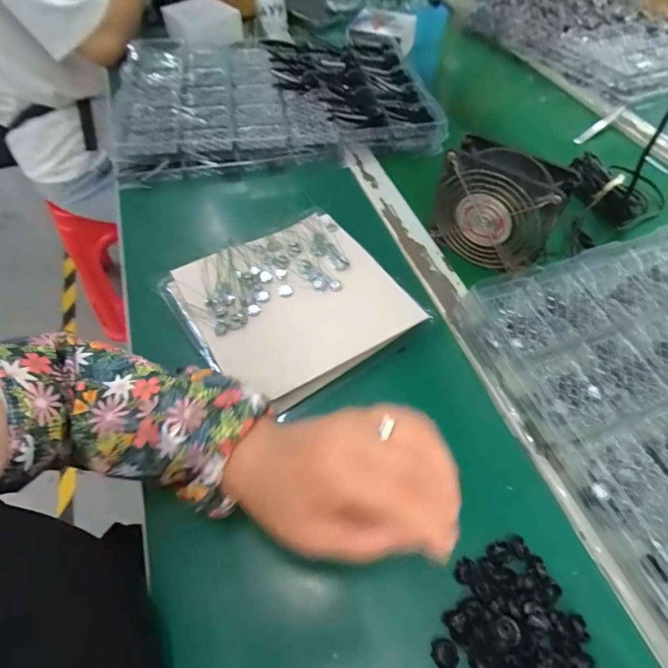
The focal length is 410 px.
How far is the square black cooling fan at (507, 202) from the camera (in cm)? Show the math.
Edge pixels: (438, 181), (550, 232)
Physical size ≈ 12.9 cm
Size in pixels = √((550 − 438)² + (232 − 181)²) = 123 px
Depth = focal length × physical size / size in pixels = 410 × 12.9 / 123 = 43.0 cm
